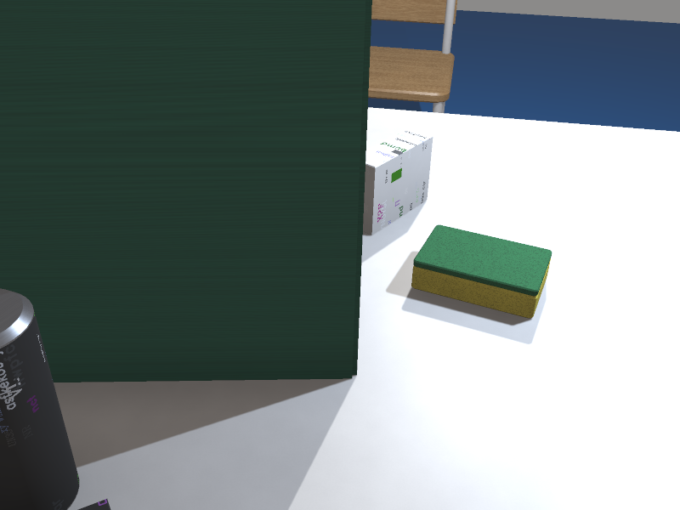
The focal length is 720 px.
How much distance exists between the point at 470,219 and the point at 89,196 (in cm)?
39.1

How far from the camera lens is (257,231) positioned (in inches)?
17.23

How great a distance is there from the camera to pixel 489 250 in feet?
1.964

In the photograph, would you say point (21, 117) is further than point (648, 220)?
No

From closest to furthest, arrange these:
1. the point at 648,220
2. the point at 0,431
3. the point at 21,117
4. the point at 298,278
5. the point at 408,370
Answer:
1. the point at 0,431
2. the point at 21,117
3. the point at 298,278
4. the point at 408,370
5. the point at 648,220

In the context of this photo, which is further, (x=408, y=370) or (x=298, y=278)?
(x=408, y=370)

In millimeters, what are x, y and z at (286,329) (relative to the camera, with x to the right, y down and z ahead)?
(-36, 50, 480)

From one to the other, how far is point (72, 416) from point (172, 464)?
82 millimetres

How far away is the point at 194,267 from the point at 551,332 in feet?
0.919

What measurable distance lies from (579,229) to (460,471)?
0.333 m

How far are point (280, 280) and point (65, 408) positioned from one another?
170mm

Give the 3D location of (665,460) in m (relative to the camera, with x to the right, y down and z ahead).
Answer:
(0.204, 0.129, 0.449)

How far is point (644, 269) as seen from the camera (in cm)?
63.0

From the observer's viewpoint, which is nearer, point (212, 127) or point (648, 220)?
point (212, 127)

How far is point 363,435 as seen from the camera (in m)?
0.461

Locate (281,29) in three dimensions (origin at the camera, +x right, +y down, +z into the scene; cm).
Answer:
(-3.0, -11.7, 37.2)

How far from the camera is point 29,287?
0.454 meters

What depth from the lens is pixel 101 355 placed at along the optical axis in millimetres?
486

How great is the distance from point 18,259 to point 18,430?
126 millimetres

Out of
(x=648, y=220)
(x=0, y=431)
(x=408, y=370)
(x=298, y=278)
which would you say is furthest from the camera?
(x=648, y=220)

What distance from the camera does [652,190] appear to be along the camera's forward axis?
757 mm

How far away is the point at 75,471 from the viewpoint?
411mm

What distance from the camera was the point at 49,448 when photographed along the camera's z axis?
14.89 inches
